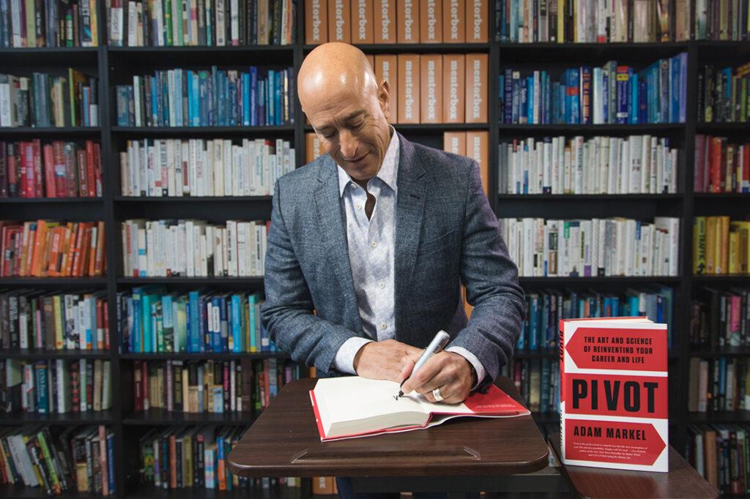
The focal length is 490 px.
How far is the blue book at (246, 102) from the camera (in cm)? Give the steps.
Opposite edges: (245, 73), (246, 125)
Actual size ≈ 25.3 cm
Size in pixels = √((246 − 245)² + (125 − 73)²) = 52 px
Distance from the camera = focal length × actual size ÷ size in pixels = 490 × 25.3 ÷ 52 = 238.4 cm
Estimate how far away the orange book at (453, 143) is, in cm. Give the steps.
Opposite edges: (455, 131), (455, 154)
Actual size ≈ 10.7 cm
Size in pixels = 154 − 131 = 23 px
Distance from the camera = focal length × actual size ÷ size in pixels = 490 × 10.7 ÷ 23 = 228.0 cm
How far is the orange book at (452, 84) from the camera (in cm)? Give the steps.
Opposite edges: (454, 54), (454, 123)
Actual size ≈ 32.3 cm
Size in pixels = 123 − 54 = 69 px
Distance from the camera = focal length × actual size ÷ size in pixels = 490 × 32.3 ÷ 69 = 229.4 cm
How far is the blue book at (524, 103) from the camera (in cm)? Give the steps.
Opposite edges: (524, 77), (523, 123)
Actual size ≈ 21.8 cm
Size in pixels = √((524 − 523)² + (123 − 77)²) = 46 px
Distance from the camera = focal length × actual size ÷ size in pixels = 490 × 21.8 ÷ 46 = 232.2 cm
